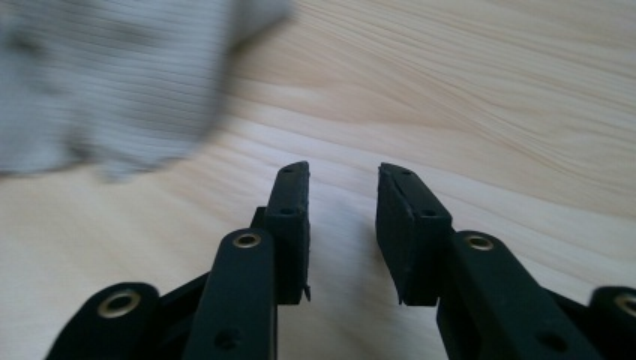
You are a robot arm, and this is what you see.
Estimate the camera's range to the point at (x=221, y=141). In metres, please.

0.134

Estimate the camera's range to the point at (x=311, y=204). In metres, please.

0.119

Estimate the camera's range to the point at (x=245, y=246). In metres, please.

0.068

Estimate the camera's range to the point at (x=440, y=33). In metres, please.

0.169

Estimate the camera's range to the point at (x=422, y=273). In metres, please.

0.074

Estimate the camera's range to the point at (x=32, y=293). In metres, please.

0.104

